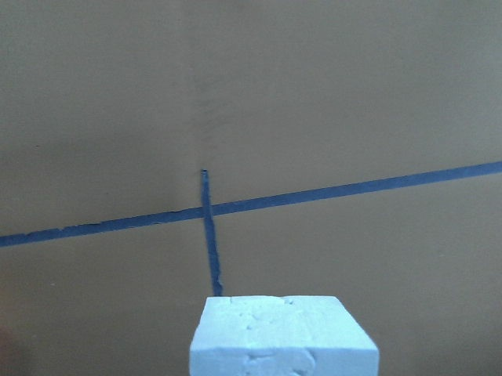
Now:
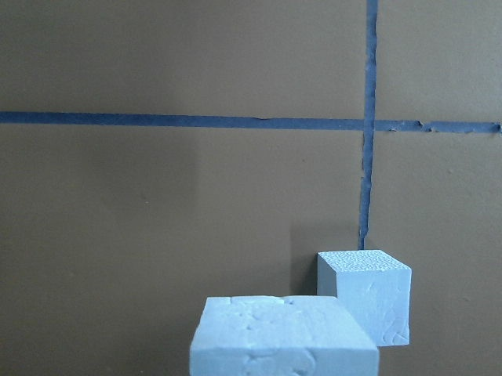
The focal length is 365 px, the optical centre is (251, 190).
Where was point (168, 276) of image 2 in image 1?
[472, 323]
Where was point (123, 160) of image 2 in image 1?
[417, 219]
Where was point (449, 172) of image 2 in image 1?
out of view
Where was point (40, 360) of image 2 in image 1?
out of view
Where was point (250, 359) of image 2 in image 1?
moved
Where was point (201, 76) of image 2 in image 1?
[481, 126]
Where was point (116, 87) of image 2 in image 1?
[402, 151]
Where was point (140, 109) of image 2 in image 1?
[426, 167]
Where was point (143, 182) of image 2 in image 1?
[438, 236]
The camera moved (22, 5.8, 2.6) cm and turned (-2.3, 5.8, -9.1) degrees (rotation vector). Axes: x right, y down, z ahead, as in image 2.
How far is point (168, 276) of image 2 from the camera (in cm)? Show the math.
Match in image 1: (472, 323)
Lens distortion: small
Without the rotation = (472, 323) rotated by (2.3, -5.8, 9.1) degrees = (401, 329)
Disparity in x = 401 - 168 = 233 px
Pixels from centre = 401 - 251 = 150 px
Depth = (focal length × move right - pixels from centre × move ahead) / disparity = (365 × 22 - 150 × 2.6) / 233 = (8030 - 390) / 233 = 7640 / 233 = 32.8 cm
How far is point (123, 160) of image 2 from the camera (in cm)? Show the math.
Match in image 1: (417, 219)
Lens distortion: small
Without the rotation = (417, 219) rotated by (2.3, -5.8, 9.1) degrees = (369, 225)
Disparity in x = 369 - 123 = 246 px
Pixels from centre = 369 - 251 = 118 px
Depth = (focal length × move right - pixels from centre × move ahead) / disparity = (365 × 22 - 118 × 2.6) / 246 = (8030 - 306.8) / 246 = 7723.2 / 246 = 31.4 cm
